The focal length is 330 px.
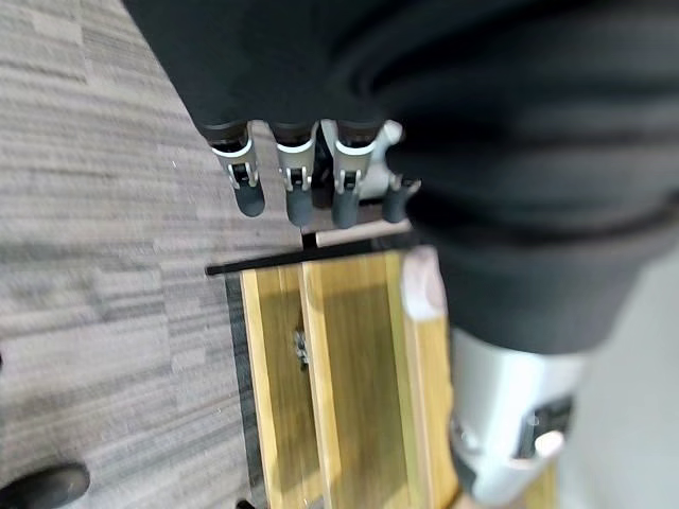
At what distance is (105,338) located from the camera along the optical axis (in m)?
0.561

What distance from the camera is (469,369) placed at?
0.063 meters

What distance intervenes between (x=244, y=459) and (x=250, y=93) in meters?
0.826

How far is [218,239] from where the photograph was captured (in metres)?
0.713

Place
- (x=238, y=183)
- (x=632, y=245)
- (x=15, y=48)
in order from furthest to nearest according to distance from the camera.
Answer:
(x=15, y=48), (x=238, y=183), (x=632, y=245)

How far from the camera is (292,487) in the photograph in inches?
27.57

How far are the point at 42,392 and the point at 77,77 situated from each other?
509 mm

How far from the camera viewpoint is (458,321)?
2.44 inches

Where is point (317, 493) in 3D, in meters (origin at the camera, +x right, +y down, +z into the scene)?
(-0.068, 0.488, 0.744)

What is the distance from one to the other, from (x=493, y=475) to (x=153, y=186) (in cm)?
71.5

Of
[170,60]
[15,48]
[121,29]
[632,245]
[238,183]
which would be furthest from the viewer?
[121,29]

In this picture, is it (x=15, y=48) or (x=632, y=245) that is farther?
(x=15, y=48)

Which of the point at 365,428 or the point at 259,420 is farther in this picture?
the point at 259,420

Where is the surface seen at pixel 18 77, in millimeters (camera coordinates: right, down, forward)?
(-499, -299, 488)

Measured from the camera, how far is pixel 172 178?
65.1 cm

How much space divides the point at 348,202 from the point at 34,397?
613 millimetres

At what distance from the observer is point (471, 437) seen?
0.068 metres

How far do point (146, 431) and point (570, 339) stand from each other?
0.731 m

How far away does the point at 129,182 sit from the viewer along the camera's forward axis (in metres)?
0.598

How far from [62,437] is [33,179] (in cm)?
40.0

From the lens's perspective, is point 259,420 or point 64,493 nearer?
point 64,493

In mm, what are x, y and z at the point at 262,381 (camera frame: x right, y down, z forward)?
(-171, 214, 667)

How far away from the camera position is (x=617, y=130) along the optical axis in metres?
0.041
